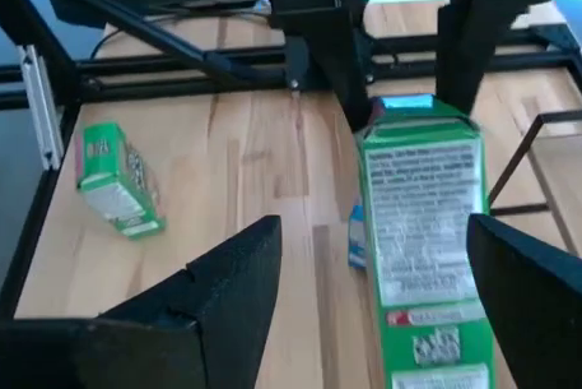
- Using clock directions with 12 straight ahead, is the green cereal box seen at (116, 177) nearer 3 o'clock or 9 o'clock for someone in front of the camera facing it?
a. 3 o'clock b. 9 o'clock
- a.
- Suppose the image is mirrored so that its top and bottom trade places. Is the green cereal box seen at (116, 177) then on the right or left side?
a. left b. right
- a.
